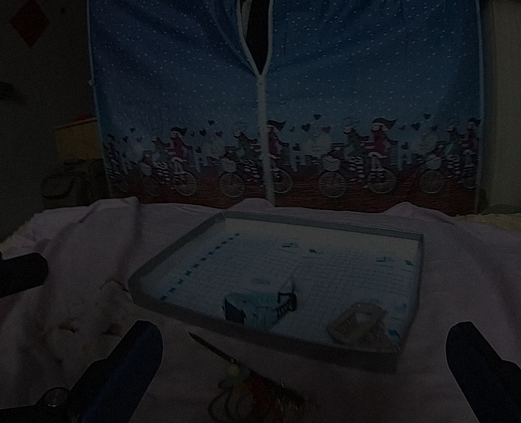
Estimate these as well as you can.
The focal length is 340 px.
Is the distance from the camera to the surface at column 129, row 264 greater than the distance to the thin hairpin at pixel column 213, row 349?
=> yes
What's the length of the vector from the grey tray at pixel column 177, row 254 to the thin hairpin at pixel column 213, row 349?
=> 212 millimeters
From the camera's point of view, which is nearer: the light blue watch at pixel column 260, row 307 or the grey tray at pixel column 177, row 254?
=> the light blue watch
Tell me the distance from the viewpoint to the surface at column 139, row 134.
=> 1279 millimeters
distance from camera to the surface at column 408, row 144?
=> 1033 millimeters
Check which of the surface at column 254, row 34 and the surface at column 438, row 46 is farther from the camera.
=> the surface at column 254, row 34
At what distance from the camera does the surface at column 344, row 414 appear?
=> 231 millimeters
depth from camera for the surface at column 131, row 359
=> 85 millimeters
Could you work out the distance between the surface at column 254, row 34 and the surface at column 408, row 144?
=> 649 millimeters
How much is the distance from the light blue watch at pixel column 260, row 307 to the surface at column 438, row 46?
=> 1014 millimeters
